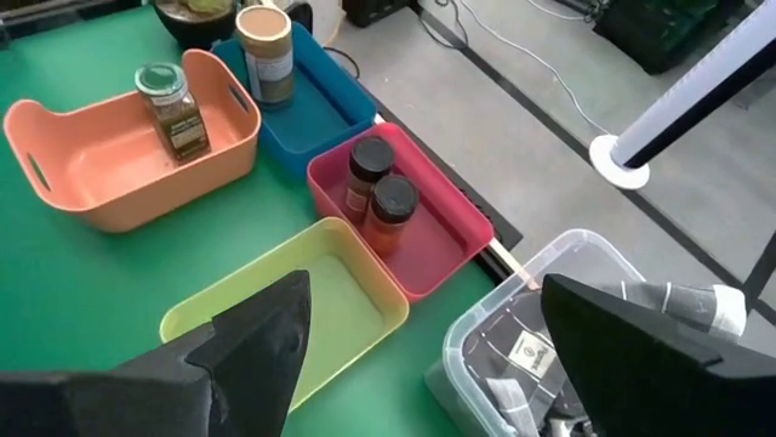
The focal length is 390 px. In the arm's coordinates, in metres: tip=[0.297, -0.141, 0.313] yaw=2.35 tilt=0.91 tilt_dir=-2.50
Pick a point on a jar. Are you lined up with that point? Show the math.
Jar: at (394, 200)
Spot straight below the gripper: (346, 407)
Error right in the picture ≈ 0.025 m
Error up in the picture ≈ 0.165 m
Picture right, in the arm's axes = (cos(yaw), sin(yaw)) = (cos(2.35), sin(2.35)) = (-0.703, 0.711)
Picture up, in the arm's axes = (-sin(yaw), cos(yaw)) = (-0.711, -0.703)
Move = error right * picture right + error up * picture up = 0.025 * (-0.703, 0.711) + 0.165 * (-0.711, -0.703) = (-0.135, -0.098) m
New position = tip + move = (0.297, -0.141) + (-0.135, -0.098) = (0.162, -0.239) m
Length of the move = sqrt((-0.135)^2 + (-0.098)^2) = 0.167 m
Lined up (within 0.02 m)? 0.167 >= 0.02, so no
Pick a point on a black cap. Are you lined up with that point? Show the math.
Black cap: at (370, 153)
Spot straight below the gripper: (346, 407)
Error right in the picture ≈ 0.000 m
Error up in the picture ≈ 0.216 m
Picture right, in the arm's axes = (cos(yaw), sin(yaw)) = (cos(2.35), sin(2.35)) = (-0.703, 0.711)
Picture up, in the arm's axes = (-sin(yaw), cos(yaw)) = (-0.711, -0.703)
Move = error right * picture right + error up * picture up = 0.000 * (-0.703, 0.711) + 0.216 * (-0.711, -0.703) = (-0.154, -0.152) m
New position = tip + move = (0.297, -0.141) + (-0.154, -0.152) = (0.143, -0.293) m
Length of the move = sqrt((-0.154)^2 + (-0.152)^2) = 0.216 m
Lined up (within 0.02 m)? 0.216 >= 0.02, so no
